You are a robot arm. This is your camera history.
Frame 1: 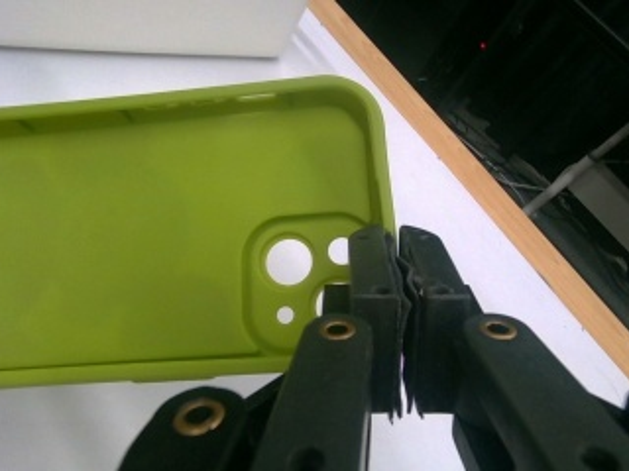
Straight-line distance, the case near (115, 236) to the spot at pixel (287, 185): 0.043 metres.
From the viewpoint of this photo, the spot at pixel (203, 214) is 0.103 metres away.
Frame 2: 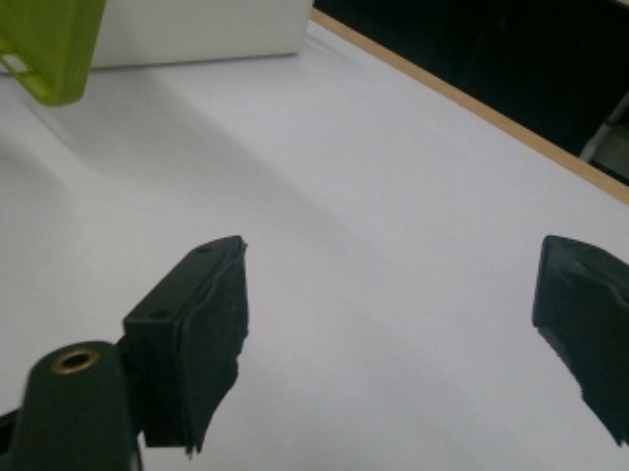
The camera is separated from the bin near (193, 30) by 0.342 metres.
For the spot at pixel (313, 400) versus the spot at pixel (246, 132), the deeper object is the spot at pixel (246, 132).
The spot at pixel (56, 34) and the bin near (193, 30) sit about 0.166 metres from each other.
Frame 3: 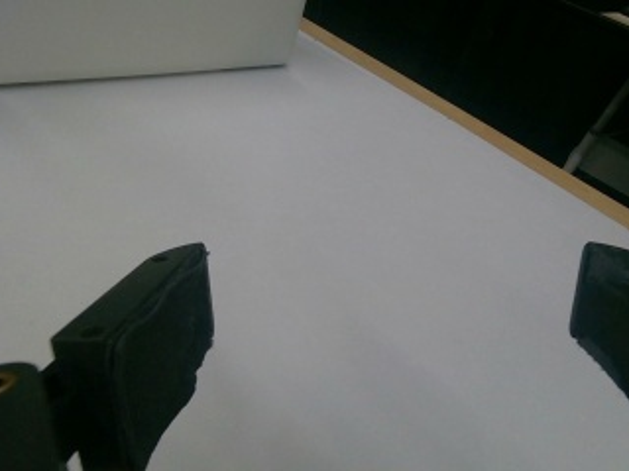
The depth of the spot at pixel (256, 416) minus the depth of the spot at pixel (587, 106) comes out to -1.335 metres.
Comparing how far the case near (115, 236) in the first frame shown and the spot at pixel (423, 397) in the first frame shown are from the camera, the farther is the case near (115, 236) in the first frame shown.
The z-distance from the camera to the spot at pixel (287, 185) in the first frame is 0.102 metres.
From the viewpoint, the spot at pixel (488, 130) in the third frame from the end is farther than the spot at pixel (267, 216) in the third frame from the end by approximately 1.844 metres.
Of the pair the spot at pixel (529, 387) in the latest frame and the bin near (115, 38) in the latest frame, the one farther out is the bin near (115, 38) in the latest frame.
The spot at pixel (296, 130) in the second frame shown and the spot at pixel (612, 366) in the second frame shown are 0.279 metres apart.
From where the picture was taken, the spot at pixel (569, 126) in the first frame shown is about 1.703 metres away.
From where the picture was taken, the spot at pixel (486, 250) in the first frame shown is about 0.350 metres away.
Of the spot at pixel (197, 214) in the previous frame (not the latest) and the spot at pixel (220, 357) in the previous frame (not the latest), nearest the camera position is the spot at pixel (220, 357) in the previous frame (not the latest).
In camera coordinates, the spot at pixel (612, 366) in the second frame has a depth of 0.070 metres.
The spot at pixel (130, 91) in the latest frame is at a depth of 0.326 metres.
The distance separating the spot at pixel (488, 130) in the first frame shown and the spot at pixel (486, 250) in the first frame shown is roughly 1.805 metres.
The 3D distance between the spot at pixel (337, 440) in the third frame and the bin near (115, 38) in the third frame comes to 0.299 metres.
